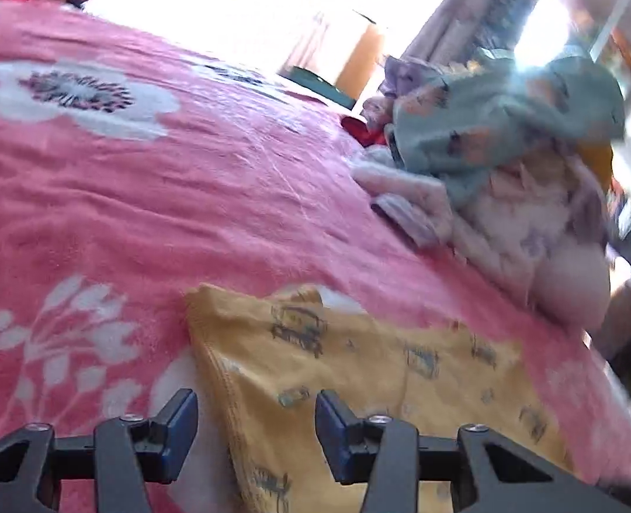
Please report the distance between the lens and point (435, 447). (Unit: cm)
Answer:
About 8.9cm from the camera.
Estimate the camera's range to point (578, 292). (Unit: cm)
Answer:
That's 51.4cm.
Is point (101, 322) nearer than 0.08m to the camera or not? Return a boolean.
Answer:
false
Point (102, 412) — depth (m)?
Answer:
That's 0.142m.
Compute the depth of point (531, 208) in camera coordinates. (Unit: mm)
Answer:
The depth is 544mm.
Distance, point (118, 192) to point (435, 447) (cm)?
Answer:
Just about 24.2cm.
